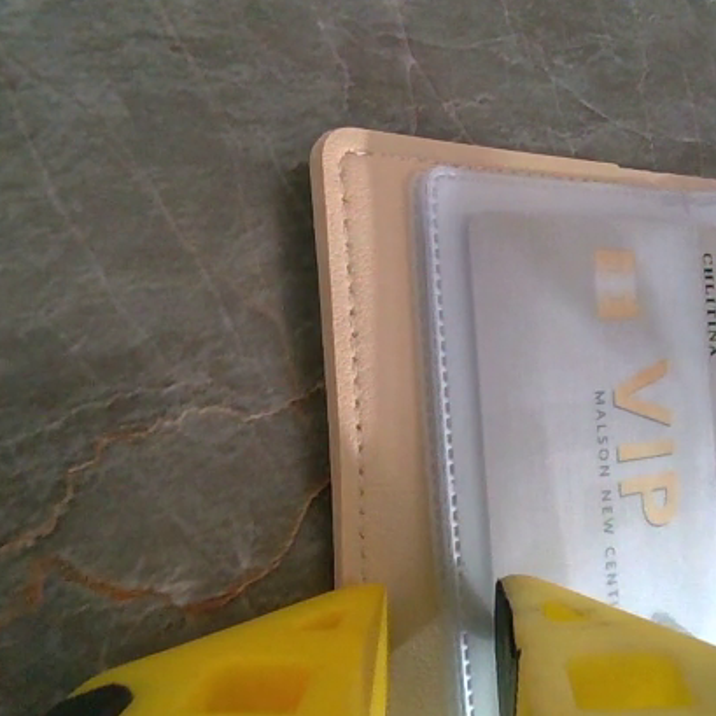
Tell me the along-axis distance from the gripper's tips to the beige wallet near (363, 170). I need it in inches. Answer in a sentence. Looking down the gripper's axis, the fingertips are behind the beige wallet near (363, 170) by 1.1 inches.
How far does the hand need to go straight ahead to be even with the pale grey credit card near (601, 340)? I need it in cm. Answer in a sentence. To be level with the pale grey credit card near (601, 340), the gripper must still advance 3.0 centimetres.
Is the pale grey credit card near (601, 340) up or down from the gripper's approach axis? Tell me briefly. The gripper should go up.
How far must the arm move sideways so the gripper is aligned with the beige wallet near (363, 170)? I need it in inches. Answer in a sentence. The lateral move that lines the hand up with the beige wallet near (363, 170) is 0.4 inches left.
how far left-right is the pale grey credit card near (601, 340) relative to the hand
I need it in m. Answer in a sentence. Measured left/right from the fingertips, the pale grey credit card near (601, 340) sits 0.025 metres right.
